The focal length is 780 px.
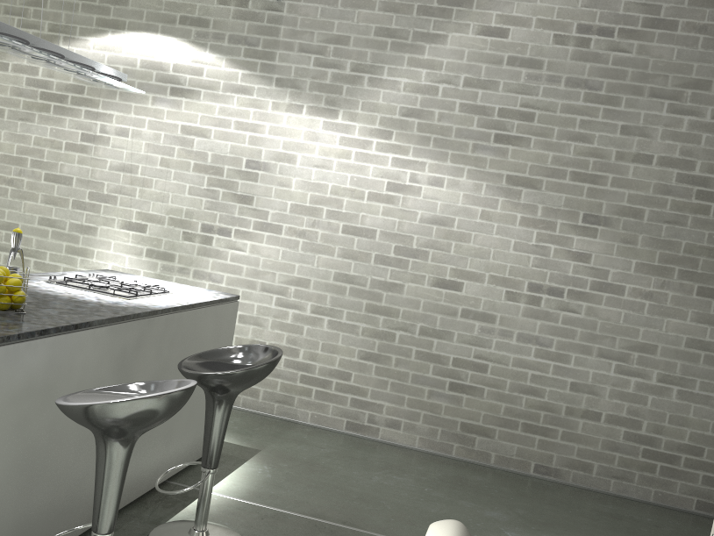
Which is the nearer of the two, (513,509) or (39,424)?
(39,424)

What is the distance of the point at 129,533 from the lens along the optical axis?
11.4ft

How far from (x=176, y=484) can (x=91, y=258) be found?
8.26 ft

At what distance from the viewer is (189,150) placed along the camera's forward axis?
5.84m

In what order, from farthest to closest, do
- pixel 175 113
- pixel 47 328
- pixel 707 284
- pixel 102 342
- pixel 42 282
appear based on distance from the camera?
pixel 175 113
pixel 707 284
pixel 42 282
pixel 102 342
pixel 47 328

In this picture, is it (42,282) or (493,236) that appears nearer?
(42,282)

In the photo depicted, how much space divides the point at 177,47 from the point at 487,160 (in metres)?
2.45

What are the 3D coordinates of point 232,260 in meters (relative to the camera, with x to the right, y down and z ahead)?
(-0.93, -0.06, 5.79)

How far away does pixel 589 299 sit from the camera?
5231 mm

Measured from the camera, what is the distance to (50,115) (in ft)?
20.0

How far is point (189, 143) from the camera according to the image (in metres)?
5.84

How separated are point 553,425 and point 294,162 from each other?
2601mm

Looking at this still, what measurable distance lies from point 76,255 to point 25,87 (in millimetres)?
1374

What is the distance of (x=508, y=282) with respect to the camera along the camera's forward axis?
5347 mm

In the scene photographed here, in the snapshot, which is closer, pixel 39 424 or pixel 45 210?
pixel 39 424

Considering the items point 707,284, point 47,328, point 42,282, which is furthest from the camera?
point 707,284

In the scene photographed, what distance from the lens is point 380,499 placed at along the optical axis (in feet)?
14.5

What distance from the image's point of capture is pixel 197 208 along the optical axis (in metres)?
5.84

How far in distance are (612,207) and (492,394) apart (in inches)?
59.3

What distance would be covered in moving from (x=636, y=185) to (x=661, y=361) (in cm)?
118

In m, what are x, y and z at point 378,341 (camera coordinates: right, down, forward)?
(0.15, 0.53, 5.56)

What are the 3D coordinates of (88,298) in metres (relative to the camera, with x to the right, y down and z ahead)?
(-1.26, 0.14, 3.66)

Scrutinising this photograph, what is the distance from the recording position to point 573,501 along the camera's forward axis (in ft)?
16.3
